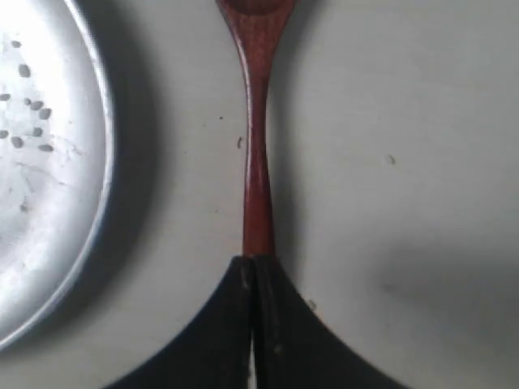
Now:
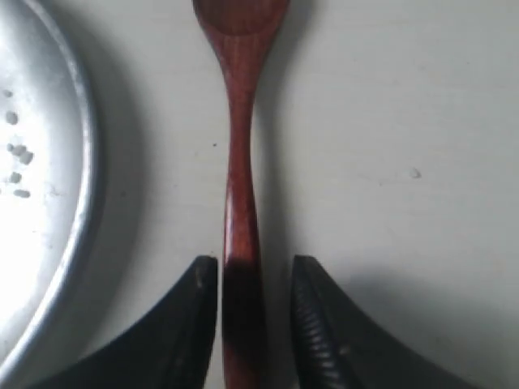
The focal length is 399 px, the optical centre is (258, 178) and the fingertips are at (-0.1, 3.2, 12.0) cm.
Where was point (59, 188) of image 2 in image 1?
[80, 148]
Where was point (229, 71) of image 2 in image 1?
[246, 56]
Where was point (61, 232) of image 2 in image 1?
[87, 189]
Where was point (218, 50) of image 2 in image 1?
[235, 32]
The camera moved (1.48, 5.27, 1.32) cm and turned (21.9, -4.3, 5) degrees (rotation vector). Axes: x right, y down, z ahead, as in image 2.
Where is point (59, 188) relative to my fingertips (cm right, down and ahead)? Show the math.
Same point in image 1: (80, 148)
Lens distortion: small
Corrected for the turn = (80, 148) rotated by (-21.9, 4.3, -5) degrees = (112, 318)
Disparity in y = 318 − 188 = 130 px
Pixels from centre = 318 − 178 = 140 px
Depth = (focal length × move down − pixels from centre × move ahead) ÷ disparity = (399 × 5.27 − 140 × 1.32) ÷ 130 = (2102.73 − 184.8) ÷ 130 = 1917.93 ÷ 130 = 14.8 cm
Right of the camera = (x − centre x) × depth ÷ focal length = (59 − 258) × 14.8 ÷ 399 = -7.4 cm
Down from the camera = (y − centre y) × depth ÷ focal length = (188 − 178) × 14.8 ÷ 399 = 0.4 cm
From the fingertips = (right, down, depth) − fingertips = (-7.4, 0.4, 14.8) − (-0.1, 3.2, 12.0) = (-7.3, -2.8, 2.8) cm
If I closed now, would that point be between the fingertips? no
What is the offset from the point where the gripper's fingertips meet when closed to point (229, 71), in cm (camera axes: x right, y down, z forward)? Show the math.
Same point in image 1: (246, 56)
Lens distortion: small
Corrected for the turn = (246, 56) rotated by (-21.9, 4.3, -5) degrees = (273, 212)
Disparity in y = 212 − 71 = 141 px
Pixels from centre = 212 − 178 = 34 px
Depth = (focal length × move down − pixels from centre × move ahead) ÷ disparity = (399 × 5.27 − 34 × 1.32) ÷ 141 = (2102.73 − 44.88) ÷ 141 = 2057.85 ÷ 141 = 14.6 cm
Right of the camera = (x − centre x) × depth ÷ focal length = (229 − 258) × 14.6 ÷ 399 = -1.1 cm
Down from the camera = (y − centre y) × depth ÷ focal length = (71 − 178) × 14.6 ÷ 399 = -3.9 cm
From the fingertips = (right, down, depth) − fingertips = (-1.1, -3.9, 14.6) − (-0.1, 3.2, 12.0) = (-1.0, -7.1, 2.6) cm
If I closed now, would that point be between the fingertips? no
